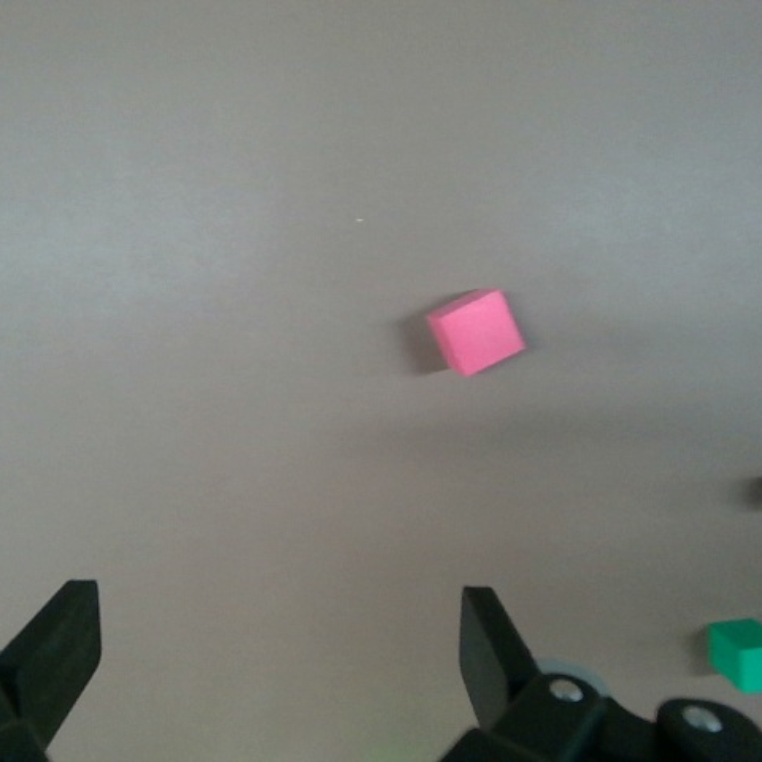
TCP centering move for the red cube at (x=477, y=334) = 15.1 centimetres to the right, 7.6 centimetres up
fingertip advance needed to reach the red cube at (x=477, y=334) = 39.5 centimetres
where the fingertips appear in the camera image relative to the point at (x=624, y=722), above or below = above
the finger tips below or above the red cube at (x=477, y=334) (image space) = below
